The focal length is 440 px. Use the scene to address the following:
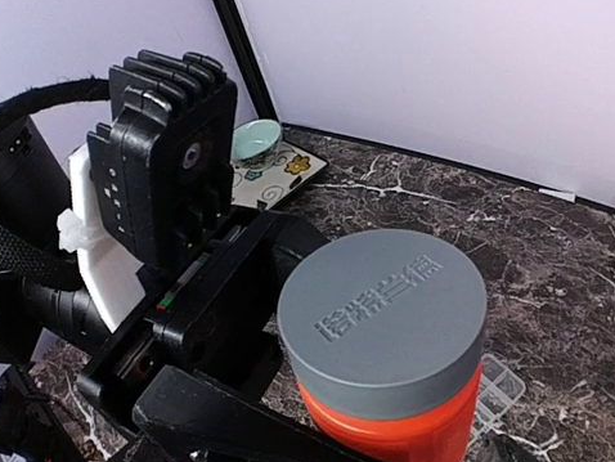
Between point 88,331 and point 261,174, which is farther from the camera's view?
point 261,174

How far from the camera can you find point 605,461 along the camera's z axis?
1.117ft

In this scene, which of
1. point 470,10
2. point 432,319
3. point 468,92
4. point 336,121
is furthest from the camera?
point 336,121

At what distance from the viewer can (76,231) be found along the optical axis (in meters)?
0.116

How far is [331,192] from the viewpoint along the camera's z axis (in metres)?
0.741

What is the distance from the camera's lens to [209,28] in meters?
0.805

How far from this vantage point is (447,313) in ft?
0.314

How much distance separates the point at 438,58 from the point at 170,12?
48.8cm

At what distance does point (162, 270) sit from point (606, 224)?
63.2 cm

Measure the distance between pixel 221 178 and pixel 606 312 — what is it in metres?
0.526

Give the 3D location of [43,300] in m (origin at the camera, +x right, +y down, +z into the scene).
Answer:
(-0.124, 0.032, 0.180)

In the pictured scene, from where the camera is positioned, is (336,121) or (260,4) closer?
(260,4)

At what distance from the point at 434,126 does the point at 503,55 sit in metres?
0.195

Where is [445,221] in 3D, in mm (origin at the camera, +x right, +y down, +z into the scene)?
(204, -14, 629)

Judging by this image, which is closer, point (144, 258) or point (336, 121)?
point (144, 258)

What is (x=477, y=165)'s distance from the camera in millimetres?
709

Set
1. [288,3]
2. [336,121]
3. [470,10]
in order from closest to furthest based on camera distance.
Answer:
[470,10] → [288,3] → [336,121]

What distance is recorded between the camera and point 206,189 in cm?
11.7

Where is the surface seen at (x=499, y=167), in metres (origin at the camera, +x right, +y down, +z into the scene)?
(0.318, -0.106, 0.680)

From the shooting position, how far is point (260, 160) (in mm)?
793

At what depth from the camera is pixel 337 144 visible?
83.2 cm

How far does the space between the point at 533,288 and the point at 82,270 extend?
528 millimetres

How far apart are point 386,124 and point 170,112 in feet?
2.414
